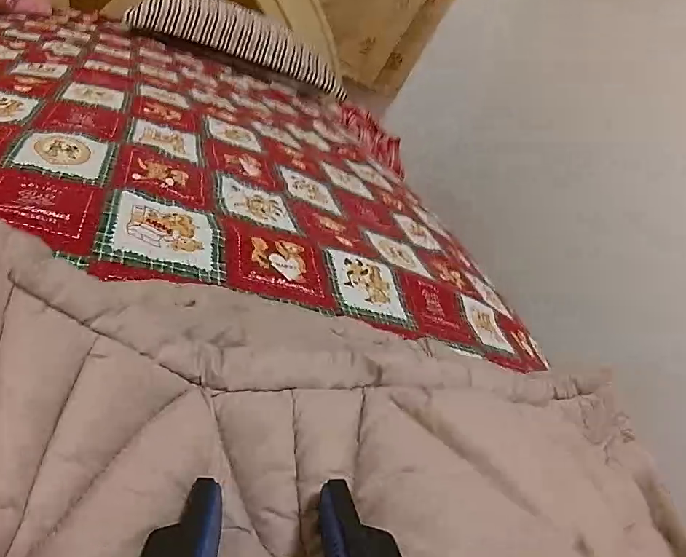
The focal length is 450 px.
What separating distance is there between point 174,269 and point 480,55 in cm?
181.4

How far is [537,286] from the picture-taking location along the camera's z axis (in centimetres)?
144.0

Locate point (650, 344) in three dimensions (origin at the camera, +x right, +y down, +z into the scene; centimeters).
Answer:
(90.5, 12.7, 106.5)

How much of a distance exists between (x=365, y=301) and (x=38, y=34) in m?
0.783

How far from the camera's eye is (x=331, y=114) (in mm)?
1147

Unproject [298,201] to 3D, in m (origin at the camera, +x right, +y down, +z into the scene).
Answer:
(-0.046, -0.085, 0.481)

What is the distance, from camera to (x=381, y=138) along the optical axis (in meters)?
1.478

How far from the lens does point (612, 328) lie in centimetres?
117.9

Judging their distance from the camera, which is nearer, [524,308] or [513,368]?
[513,368]

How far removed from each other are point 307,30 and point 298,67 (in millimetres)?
343

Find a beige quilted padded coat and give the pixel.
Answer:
(132, 427)

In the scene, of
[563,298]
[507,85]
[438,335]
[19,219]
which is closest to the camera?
[19,219]

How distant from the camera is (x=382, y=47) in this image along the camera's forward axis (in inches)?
57.25

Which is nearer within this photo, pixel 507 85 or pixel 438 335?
pixel 438 335

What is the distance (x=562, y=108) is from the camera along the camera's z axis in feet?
4.787

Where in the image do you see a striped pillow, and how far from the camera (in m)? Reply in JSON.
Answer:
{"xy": [240, 38], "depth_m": 1.010}

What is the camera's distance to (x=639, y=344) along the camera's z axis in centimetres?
109.5

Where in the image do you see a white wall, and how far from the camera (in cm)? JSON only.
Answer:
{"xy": [626, 180], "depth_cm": 122.3}

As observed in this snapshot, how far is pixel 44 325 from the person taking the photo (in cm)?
14.6

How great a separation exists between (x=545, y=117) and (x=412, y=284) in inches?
56.70
